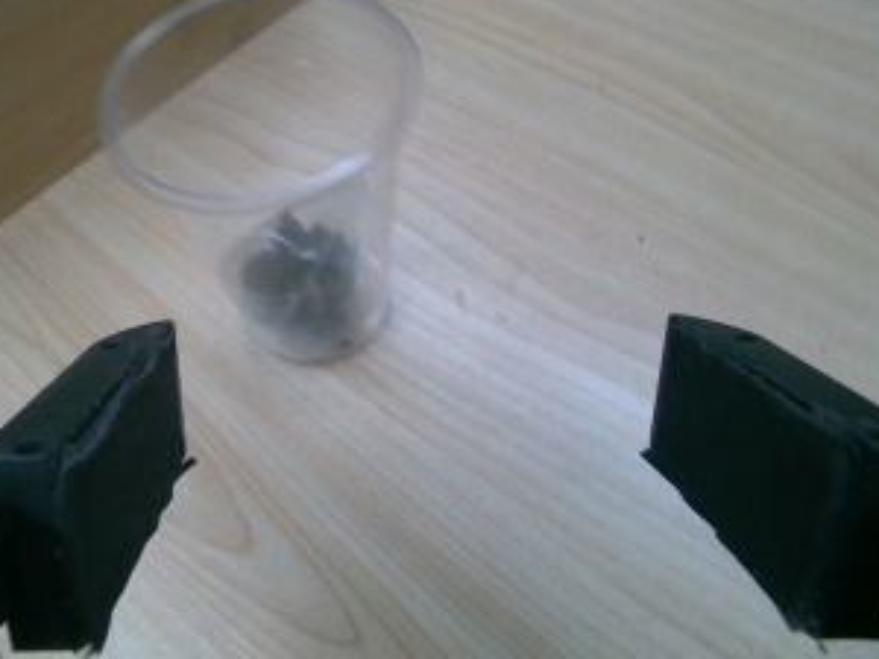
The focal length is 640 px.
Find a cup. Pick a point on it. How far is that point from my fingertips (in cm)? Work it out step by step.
Where the fingertips would meet: pixel (415, 344), depth ≈ 11.2 cm
Cup: pixel (259, 95), depth ≈ 19.5 cm
Forward = object depth - fingertip depth = 19.5 - 11.2 = 8.3 cm
Right of the fingertips ≈ -4.1 cm
Down from the fingertips ≈ -7.2 cm
Straight-line distance = √(forward² + right² + down²) = √(8.3² + (-4.1)² + (-7.2)²) = 11.7 cm
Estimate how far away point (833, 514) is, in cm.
6.5
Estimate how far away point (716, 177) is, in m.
0.233
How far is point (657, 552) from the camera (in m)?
0.172
